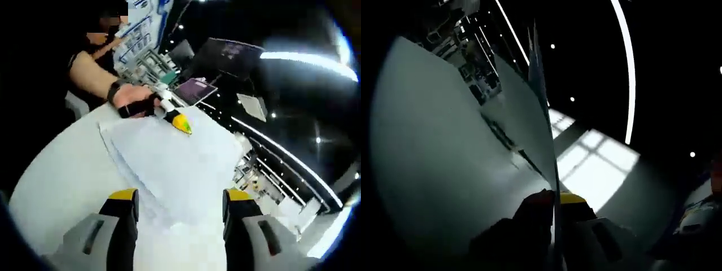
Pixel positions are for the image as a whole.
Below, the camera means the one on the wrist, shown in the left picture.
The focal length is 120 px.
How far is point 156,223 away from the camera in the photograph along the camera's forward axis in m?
0.11

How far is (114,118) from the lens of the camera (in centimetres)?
23.3

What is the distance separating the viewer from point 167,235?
0.349 feet

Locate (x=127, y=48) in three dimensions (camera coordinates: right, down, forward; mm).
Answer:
(-1422, -2341, 2261)

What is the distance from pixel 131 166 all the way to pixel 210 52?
1034 millimetres

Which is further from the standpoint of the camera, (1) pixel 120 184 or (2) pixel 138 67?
(2) pixel 138 67

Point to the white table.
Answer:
(62, 186)

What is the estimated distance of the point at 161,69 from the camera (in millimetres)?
4241

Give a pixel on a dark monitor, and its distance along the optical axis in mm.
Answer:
(225,54), 689 mm

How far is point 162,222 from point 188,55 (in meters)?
1.79

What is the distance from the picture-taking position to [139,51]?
3184 mm

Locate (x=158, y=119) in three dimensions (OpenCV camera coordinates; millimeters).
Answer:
(-51, -40, 269)

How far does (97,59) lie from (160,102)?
1151 mm

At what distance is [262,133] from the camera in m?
3.94

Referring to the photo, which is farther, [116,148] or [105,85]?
[105,85]

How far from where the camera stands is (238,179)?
3.30 m

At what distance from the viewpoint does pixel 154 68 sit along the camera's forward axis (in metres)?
4.17

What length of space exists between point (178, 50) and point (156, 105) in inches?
57.63

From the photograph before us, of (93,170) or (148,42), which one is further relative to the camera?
(148,42)
